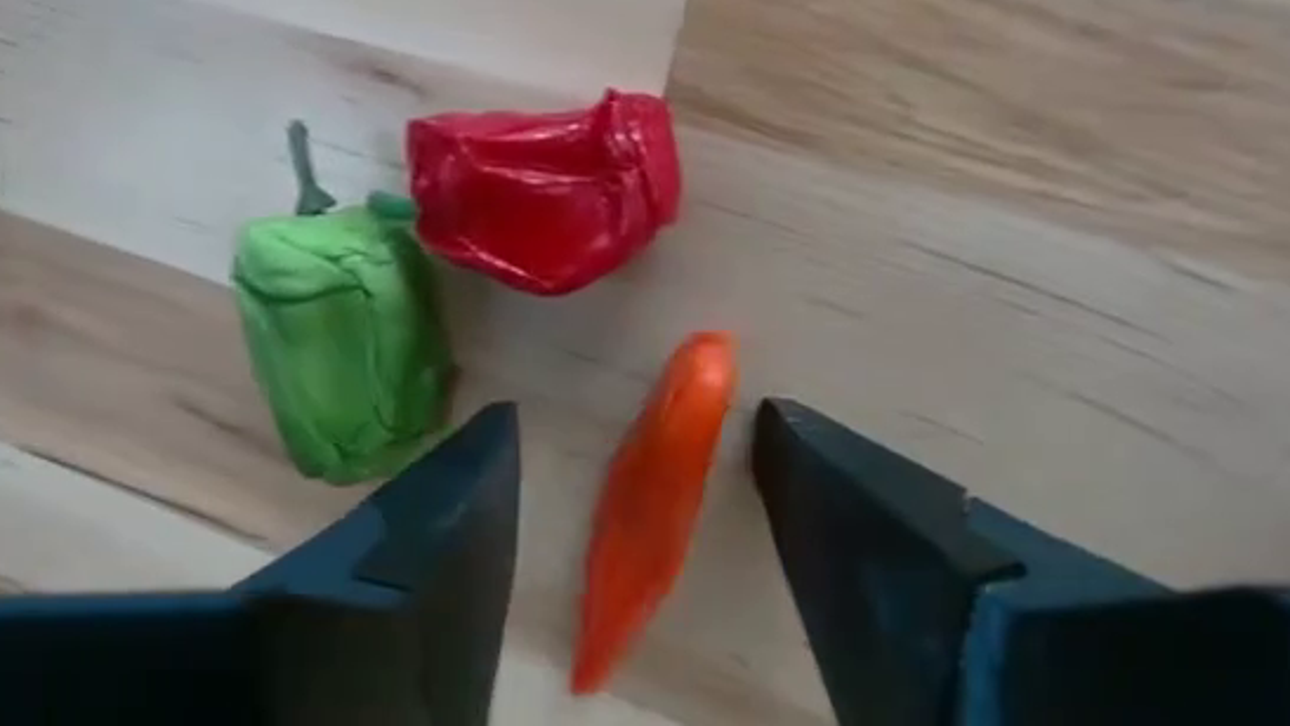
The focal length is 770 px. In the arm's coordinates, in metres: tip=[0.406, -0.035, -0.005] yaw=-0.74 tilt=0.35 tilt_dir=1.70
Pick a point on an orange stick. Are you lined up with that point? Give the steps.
Orange stick: at (640, 496)
Spot straight below the gripper: (657, 434)
Error right in the picture ≈ -0.002 m
Error up in the picture ≈ -0.008 m
Picture right, in the arm's axes = (cos(yaw), sin(yaw)) = (cos(-0.74), sin(-0.74)) = (0.738, -0.674)
Picture up, in the arm's axes = (-sin(yaw), cos(yaw)) = (0.674, 0.738)
Move = error right · picture right + error up · picture up = -0.002 · (0.738, -0.674) + (-0.008) · (0.674, 0.738) = (-0.007, -0.005) m
Target = tip + move = (0.406, -0.035) + (-0.007, -0.005) = (0.399, -0.040) m
Distance to move = √((-0.007)² + (-0.005)²) = 0.009 m
Lined up (within 0.02 m)? 0.009 < 0.02, so yes
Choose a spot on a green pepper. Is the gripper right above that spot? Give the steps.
Green pepper: at (345, 338)
Spot straight below the gripper: (657, 434)
Error right in the picture ≈ -0.039 m
Error up in the picture ≈ 0.015 m
Picture right, in the arm's axes = (cos(yaw), sin(yaw)) = (cos(-0.74), sin(-0.74)) = (0.738, -0.674)
Picture up, in the arm's axes = (-sin(yaw), cos(yaw)) = (0.674, 0.738)
Move = error right · picture right + error up · picture up = -0.039 · (0.738, -0.674) + 0.015 · (0.674, 0.738) = (-0.019, 0.037) m
Target = tip + move = (0.406, -0.035) + (-0.019, 0.037) = (0.387, 0.002) m
Distance to move = √((-0.019)² + 0.037²) = 0.042 m
Lined up (within 0.02 m)? 0.042 ≥ 0.02, so no
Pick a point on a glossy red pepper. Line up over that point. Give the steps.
Glossy red pepper: at (541, 185)
Spot straight below the gripper: (657, 434)
Error right in the picture ≈ -0.011 m
Error up in the picture ≈ 0.034 m
Picture right, in the arm's axes = (cos(yaw), sin(yaw)) = (cos(-0.74), sin(-0.74)) = (0.738, -0.674)
Picture up, in the arm's axes = (-sin(yaw), cos(yaw)) = (0.674, 0.738)
Move = error right · picture right + error up · picture up = -0.011 · (0.738, -0.674) + 0.034 · (0.674, 0.738) = (0.015, 0.033) m
Target = tip + move = (0.406, -0.035) + (0.015, 0.033) = (0.421, -0.002) m
Distance to move = √(0.015² + 0.033²) = 0.036 m
Lined up already (within 0.02 m)? 0.036 ≥ 0.02, so no
